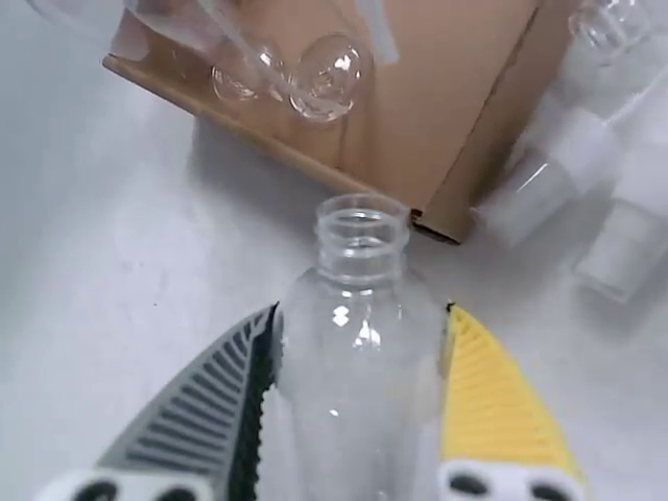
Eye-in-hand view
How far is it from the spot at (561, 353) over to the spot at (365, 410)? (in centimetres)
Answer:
about 6.6 centimeters
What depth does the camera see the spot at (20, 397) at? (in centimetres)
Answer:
about 31.2 centimeters
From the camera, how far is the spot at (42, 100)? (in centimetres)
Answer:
about 33.6 centimeters
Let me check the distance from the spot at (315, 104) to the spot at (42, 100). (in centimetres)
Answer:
about 24.0 centimeters
